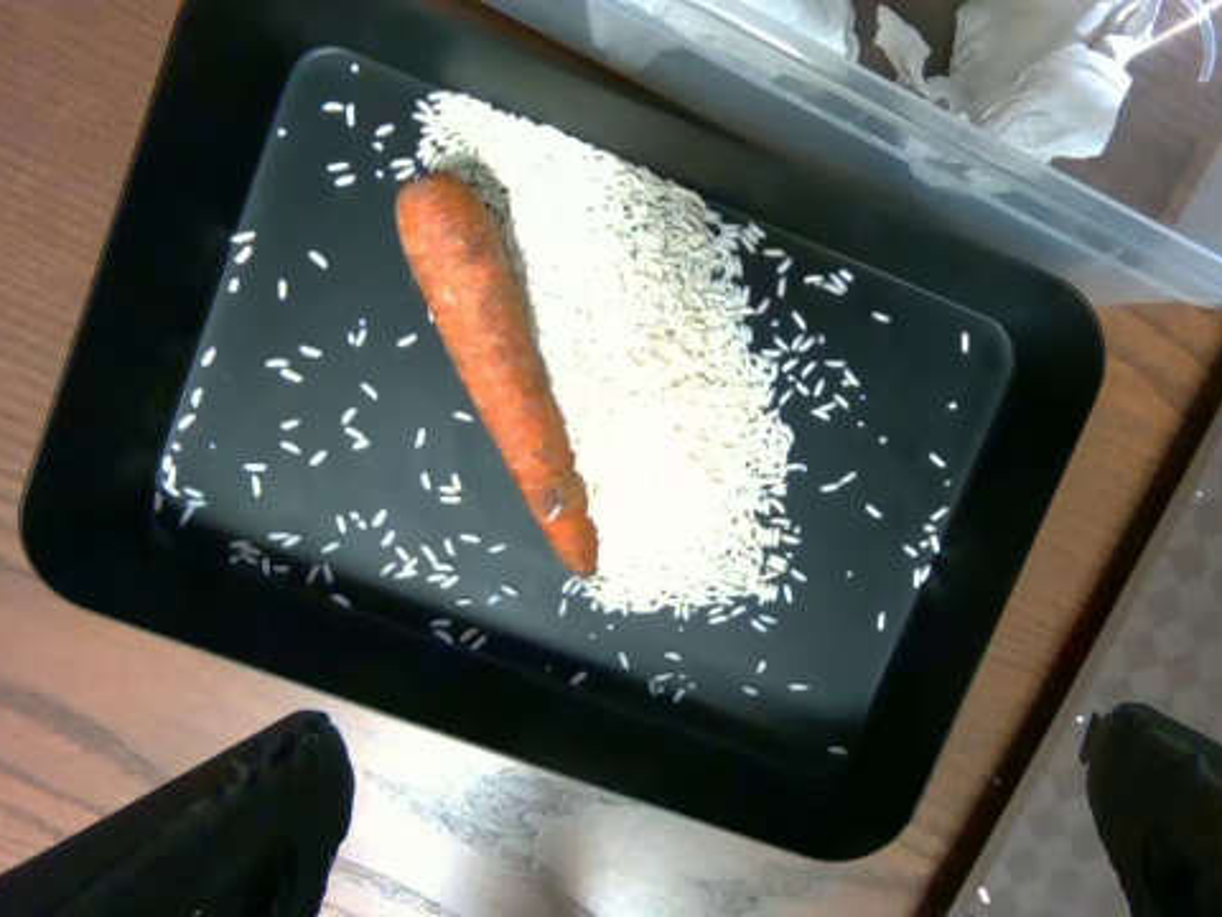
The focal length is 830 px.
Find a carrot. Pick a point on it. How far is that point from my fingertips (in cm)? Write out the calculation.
Where the fingertips would meet: at (702, 753), depth ≈ 9.5 cm
Carrot: at (446, 227), depth ≈ 23.5 cm
Ahead = object depth − fingertip depth = 23.5 − 9.5 = 14.0 cm
Right of the fingertips ≈ -7.4 cm
Down from the fingertips ≈ -10.0 cm
Distance = √(ahead² + right² + down²) = √(14.0² + (-7.4)² + (-10.0)²) = 18.7 cm
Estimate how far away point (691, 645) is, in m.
0.28
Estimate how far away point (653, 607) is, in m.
0.28
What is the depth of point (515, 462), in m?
0.26
